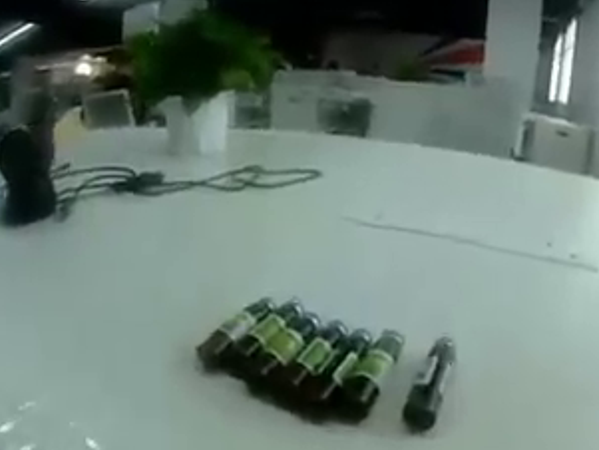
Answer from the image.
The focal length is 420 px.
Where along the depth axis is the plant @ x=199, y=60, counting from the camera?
It's roughly 0.779 m from the lens.
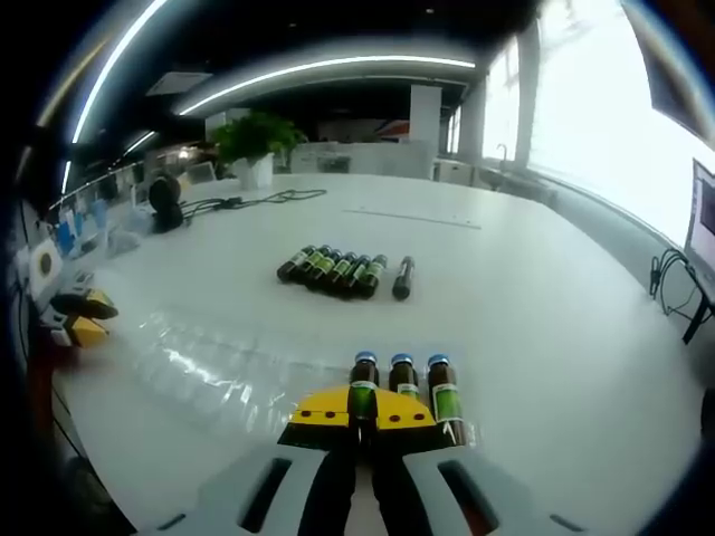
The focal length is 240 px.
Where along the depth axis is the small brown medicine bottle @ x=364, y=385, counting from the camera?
It's roughly 0.110 m from the lens.
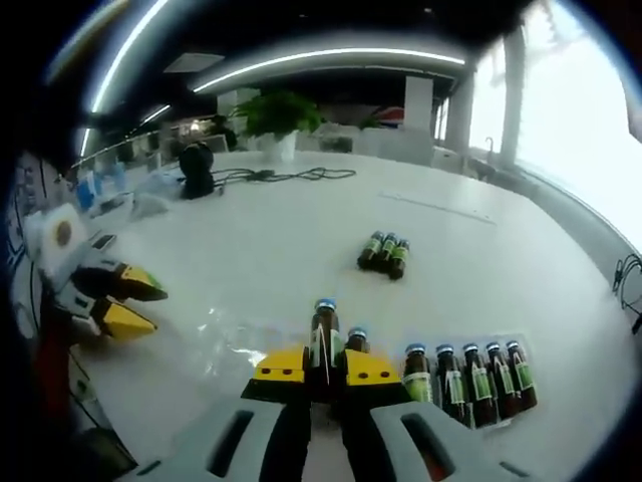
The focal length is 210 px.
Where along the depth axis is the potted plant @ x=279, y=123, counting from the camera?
It's roughly 0.681 m from the lens.
